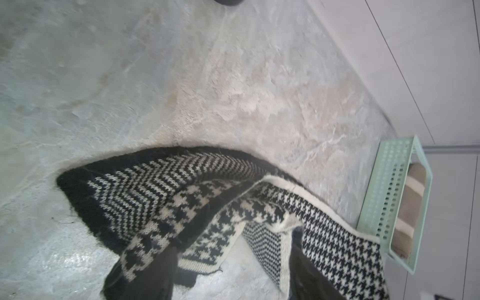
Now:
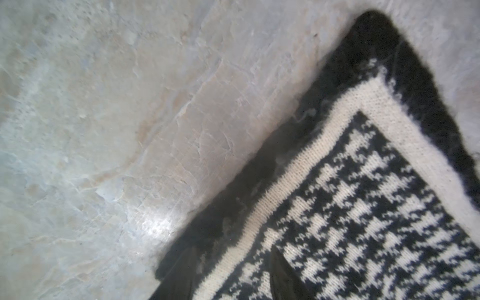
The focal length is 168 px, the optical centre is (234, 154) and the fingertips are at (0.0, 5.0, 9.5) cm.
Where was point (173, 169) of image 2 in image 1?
[124, 100]
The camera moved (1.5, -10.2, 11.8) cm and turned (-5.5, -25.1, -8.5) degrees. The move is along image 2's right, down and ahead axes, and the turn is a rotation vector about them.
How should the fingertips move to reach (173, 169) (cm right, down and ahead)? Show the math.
Match in image 1: (124, 100)
Lens distortion: small, but non-square pixels can throw off triangulation
Depth: about 10.8 cm
Right of the camera = (x - centre x) * depth / focal length = (173 - 234) * 10.8 / 168 = -3.9 cm
Down from the camera = (y - centre y) * depth / focal length = (169 - 154) * 10.8 / 168 = 1.0 cm
Offset = (right, down, depth) - fingertips = (-3.9, 1.0, 10.8) - (0.0, 5.0, 9.5) = (-3.9, -4.0, 1.3) cm
Between the fingers? no
